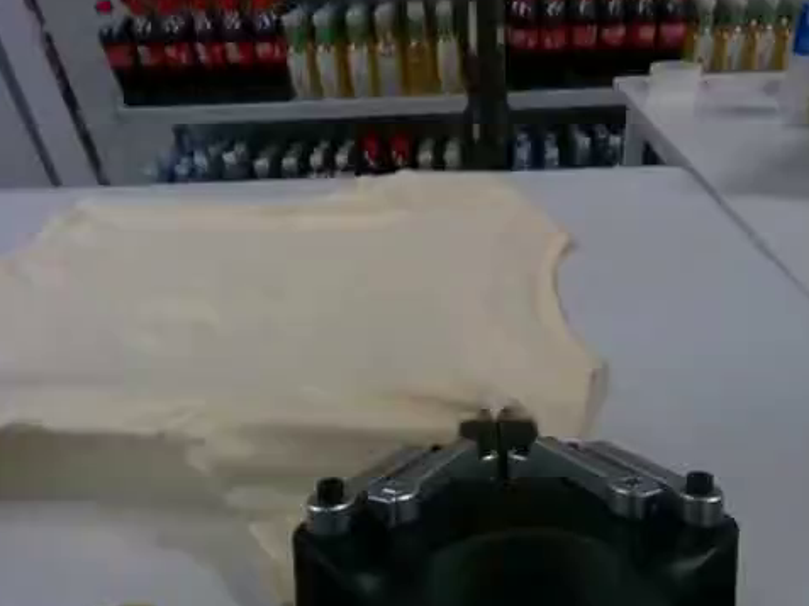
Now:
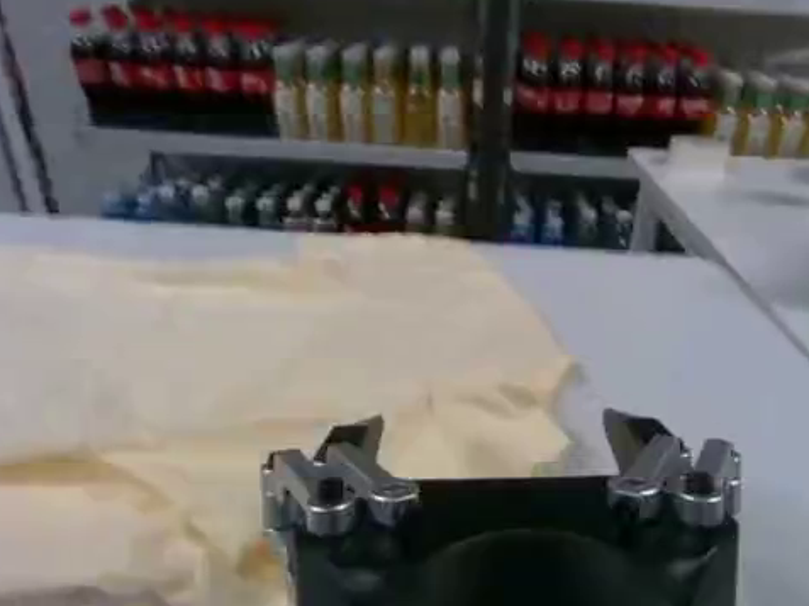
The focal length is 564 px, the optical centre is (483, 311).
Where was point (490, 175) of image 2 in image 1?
[490, 115]
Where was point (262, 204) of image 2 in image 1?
[286, 163]
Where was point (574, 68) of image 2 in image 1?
[558, 6]
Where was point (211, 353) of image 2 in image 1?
[323, 264]
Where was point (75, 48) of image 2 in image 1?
[103, 36]
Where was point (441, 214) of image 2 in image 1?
[450, 155]
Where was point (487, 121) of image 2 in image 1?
[482, 65]
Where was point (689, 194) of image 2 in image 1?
[666, 115]
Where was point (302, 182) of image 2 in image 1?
[319, 139]
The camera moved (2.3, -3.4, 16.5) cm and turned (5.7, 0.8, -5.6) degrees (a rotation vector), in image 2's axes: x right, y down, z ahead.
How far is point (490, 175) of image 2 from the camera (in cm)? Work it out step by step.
Match in image 1: (490, 115)
Lens distortion: small
Corrected for the turn = (490, 115) rotated by (-5.7, -0.8, 5.6) degrees = (498, 177)
Parallax in x = 498 - 490 = 8 px, too small to triangulate
Depth: about 120.2 cm
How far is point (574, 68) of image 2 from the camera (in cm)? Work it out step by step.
Match in image 1: (558, 6)
Lens distortion: small
Corrected for the turn = (558, 6) rotated by (-5.7, -0.8, 5.6) degrees = (572, 83)
Parallax in y = 83 - 68 = 15 px
Pixels from centre = 83 - 311 = -228 px
Depth = (focal length * move down - pixels from centre * move ahead) / parallax = (564 * (-3.4) - (-228) * 16.5) / 15 = (-1917.6 - (-3762)) / 15 = 1844.4 / 15 = 123.0 cm
